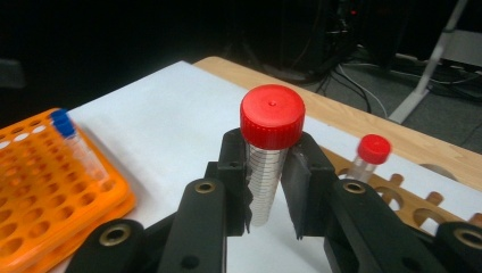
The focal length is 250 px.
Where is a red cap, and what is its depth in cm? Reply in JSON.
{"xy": [272, 104], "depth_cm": 8.5}
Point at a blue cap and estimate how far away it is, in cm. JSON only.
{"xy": [63, 123], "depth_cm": 24.7}
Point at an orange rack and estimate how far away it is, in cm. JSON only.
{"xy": [57, 204], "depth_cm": 26.4}
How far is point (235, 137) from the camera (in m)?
0.095
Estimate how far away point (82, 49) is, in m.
0.929
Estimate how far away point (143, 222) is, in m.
0.286
